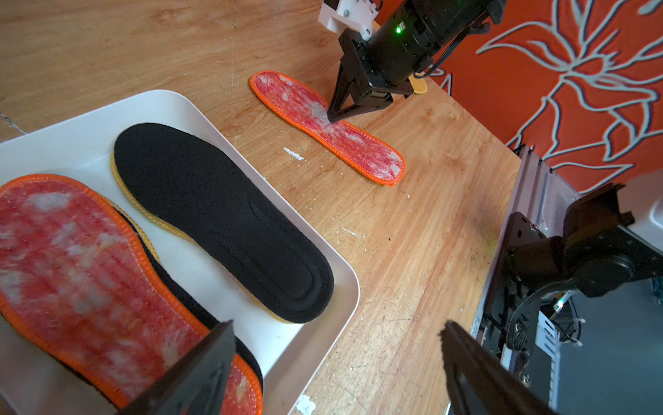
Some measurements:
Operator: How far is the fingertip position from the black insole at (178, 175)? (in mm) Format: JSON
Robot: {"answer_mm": 198}
